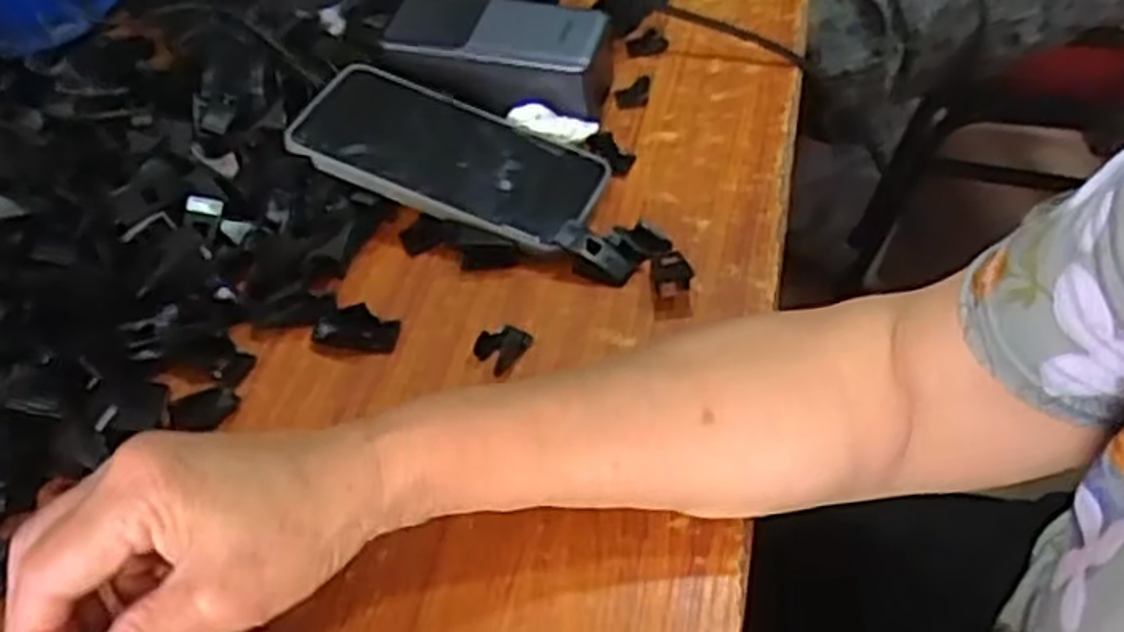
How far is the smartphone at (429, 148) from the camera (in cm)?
52.9
